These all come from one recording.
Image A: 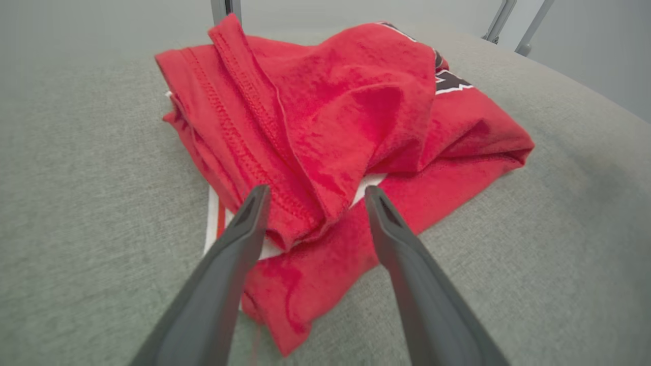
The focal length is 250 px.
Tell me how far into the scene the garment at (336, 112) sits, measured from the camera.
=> 13.9 cm
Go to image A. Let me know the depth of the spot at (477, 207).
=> 16.4 cm
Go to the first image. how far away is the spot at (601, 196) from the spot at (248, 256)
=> 27.9 cm
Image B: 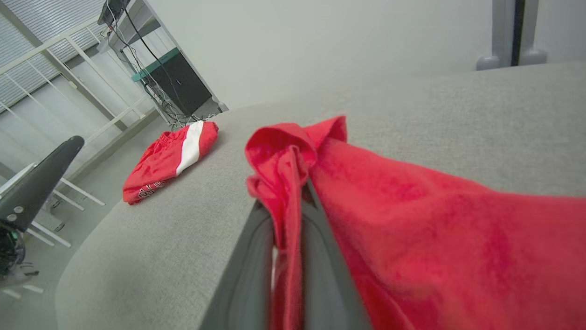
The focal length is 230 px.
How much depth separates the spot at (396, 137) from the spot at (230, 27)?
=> 51.5 cm
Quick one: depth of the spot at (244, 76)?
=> 88.3 cm
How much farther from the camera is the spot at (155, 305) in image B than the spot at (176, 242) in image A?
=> 8.8 cm
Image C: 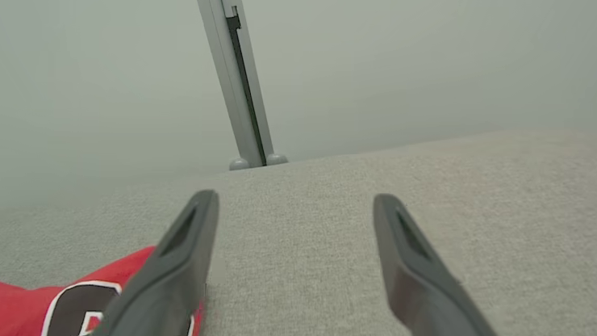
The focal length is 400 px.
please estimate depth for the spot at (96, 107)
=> 70.3 cm
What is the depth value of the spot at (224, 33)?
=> 64.7 cm
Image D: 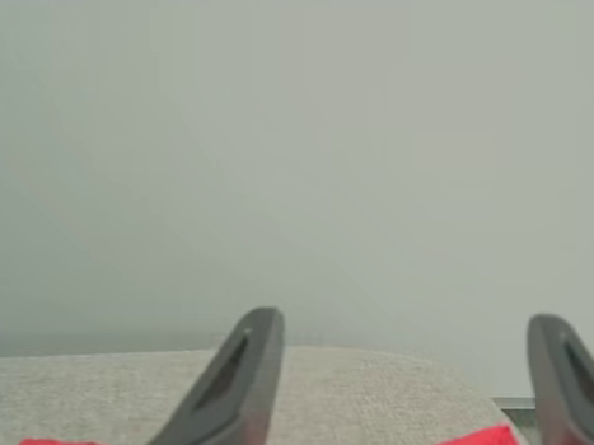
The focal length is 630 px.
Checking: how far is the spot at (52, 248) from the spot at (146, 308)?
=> 9.2 cm
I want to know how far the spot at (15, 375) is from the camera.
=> 29.2 cm
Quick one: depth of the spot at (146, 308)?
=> 58.5 cm
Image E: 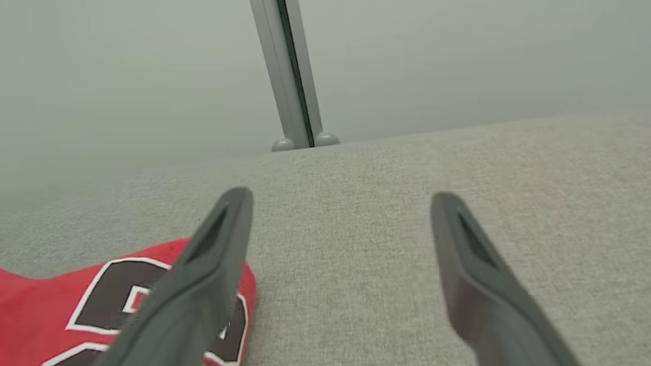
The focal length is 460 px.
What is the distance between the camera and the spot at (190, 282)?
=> 8.0 cm
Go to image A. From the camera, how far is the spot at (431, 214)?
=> 14.0 cm
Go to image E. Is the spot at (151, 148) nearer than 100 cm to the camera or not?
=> yes
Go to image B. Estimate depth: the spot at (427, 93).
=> 27.1 cm
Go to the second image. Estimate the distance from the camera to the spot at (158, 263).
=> 24.1 cm
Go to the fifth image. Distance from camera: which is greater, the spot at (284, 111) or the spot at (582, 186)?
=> the spot at (284, 111)
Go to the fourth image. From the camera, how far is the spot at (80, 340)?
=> 59.9 cm
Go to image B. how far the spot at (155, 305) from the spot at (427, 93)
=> 36.6 cm
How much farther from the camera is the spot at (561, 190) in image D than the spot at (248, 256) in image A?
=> 46.8 cm
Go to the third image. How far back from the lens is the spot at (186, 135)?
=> 72.2 cm
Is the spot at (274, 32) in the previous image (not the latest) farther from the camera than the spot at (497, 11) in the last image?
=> no
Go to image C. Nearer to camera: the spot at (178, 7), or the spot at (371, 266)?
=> the spot at (371, 266)
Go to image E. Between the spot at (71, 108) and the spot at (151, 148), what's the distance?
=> 13.8 cm
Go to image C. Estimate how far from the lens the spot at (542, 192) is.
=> 30.5 cm
